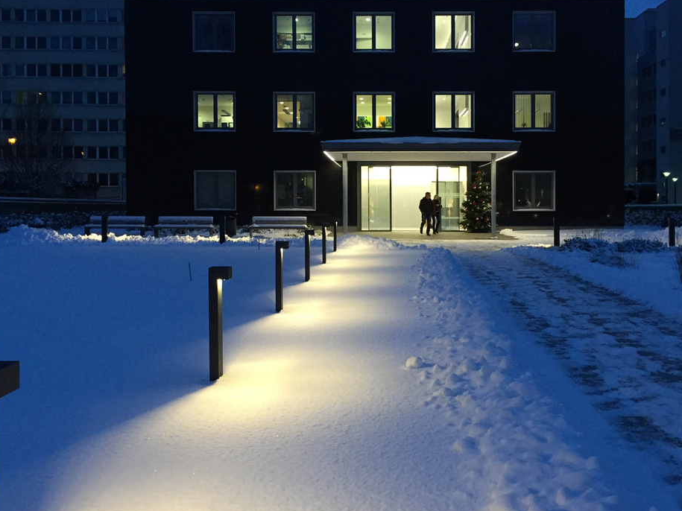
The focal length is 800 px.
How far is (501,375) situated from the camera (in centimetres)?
645

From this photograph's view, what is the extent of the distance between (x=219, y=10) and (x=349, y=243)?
1694 centimetres

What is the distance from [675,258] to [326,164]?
2248 cm

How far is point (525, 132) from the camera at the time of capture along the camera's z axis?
37.2 metres

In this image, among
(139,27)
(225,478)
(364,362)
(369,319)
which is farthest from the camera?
(139,27)

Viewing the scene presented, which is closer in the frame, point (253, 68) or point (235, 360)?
point (235, 360)

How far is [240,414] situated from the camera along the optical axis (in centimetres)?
551

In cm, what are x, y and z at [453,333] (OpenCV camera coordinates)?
(121, 84, 865)

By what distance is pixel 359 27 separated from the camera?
122 ft

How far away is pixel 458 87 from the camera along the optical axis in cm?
3723

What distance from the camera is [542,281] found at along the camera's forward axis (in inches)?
561

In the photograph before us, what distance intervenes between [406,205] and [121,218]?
43.3ft

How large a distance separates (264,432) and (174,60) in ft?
112

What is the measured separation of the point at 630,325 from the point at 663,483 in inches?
213

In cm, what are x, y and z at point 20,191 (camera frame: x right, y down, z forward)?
(-2464, -490, 6075)

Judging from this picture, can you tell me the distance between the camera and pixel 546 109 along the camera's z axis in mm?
37413

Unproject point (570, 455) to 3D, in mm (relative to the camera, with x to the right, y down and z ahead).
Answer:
(1276, 1113, 4494)

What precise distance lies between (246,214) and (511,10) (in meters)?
15.6

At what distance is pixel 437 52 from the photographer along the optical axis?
37.2m

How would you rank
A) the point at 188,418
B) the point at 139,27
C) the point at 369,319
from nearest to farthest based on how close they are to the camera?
the point at 188,418 < the point at 369,319 < the point at 139,27

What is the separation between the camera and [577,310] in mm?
10532

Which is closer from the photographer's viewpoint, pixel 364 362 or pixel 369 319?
pixel 364 362

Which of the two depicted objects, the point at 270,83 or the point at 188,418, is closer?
the point at 188,418
